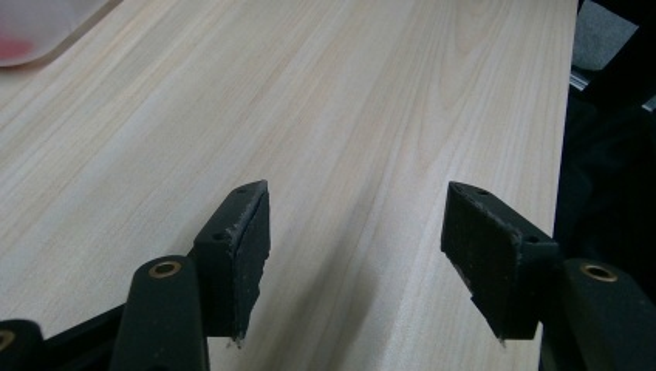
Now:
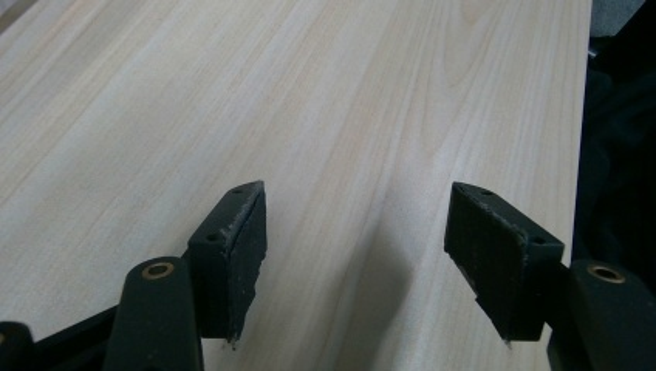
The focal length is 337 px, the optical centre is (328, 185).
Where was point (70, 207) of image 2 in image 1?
[113, 198]
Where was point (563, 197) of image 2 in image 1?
[544, 209]
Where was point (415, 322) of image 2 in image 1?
[407, 312]
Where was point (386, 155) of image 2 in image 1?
[385, 166]
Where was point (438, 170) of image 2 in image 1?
[431, 181]
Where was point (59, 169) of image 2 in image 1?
[106, 165]
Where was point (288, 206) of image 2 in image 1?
[299, 206]
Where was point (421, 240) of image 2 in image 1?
[415, 241]
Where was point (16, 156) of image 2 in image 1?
[71, 153]
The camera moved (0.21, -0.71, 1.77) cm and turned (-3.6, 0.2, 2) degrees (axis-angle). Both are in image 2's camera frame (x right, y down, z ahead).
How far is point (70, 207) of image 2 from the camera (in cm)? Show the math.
Same point in image 1: (113, 198)
Lens distortion: small
Corrected for the turn = (113, 198) rotated by (3.6, -0.2, -2) degrees = (112, 184)
Parallax in x = 112 - 70 = 42 px
Pixels from centre = 112 - 328 = -216 px
Depth = (focal length · move right - pixels from centre · move ahead) / parallax = (337 · 0.21 - (-216) · 1.77) / 42 = (70.77 - (-382.32)) / 42 = 453.09 / 42 = 10.8 cm
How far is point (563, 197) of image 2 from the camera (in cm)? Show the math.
Same point in image 1: (544, 209)
Lens distortion: small
Corrected for the turn = (544, 209) rotated by (3.6, -0.2, -2) degrees = (542, 180)
Parallax in x = 542 - 563 = -21 px
Pixels from centre = 542 - 328 = 214 px
Depth = (focal length · move right - pixels from centre · move ahead) / parallax = (337 · 0.21 - 214 · 1.77) / (-21) = (70.77 - 378.78) / (-21) = -308.01 / (-21) = 14.7 cm
